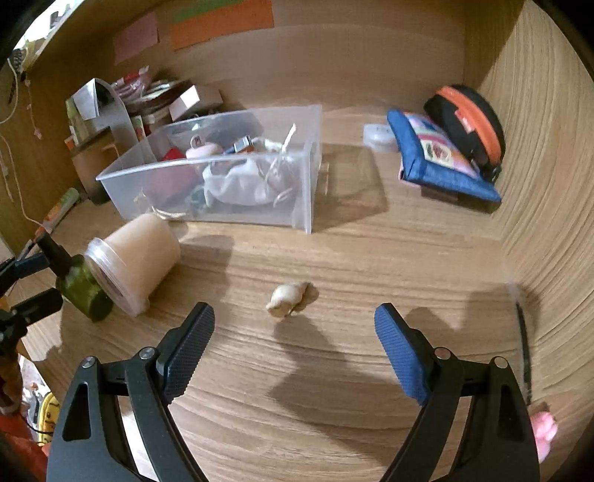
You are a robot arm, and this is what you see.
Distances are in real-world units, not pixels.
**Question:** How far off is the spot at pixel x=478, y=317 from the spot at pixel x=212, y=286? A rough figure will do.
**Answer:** ~0.21m.

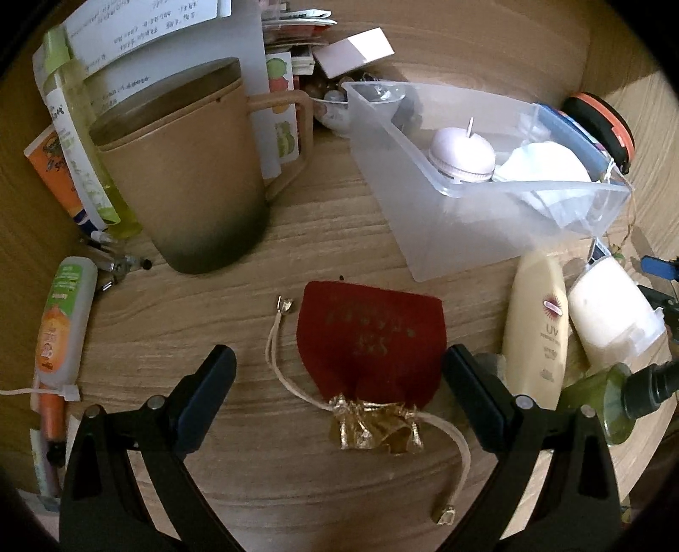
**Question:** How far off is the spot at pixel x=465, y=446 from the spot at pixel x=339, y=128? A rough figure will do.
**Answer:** ~0.27m.

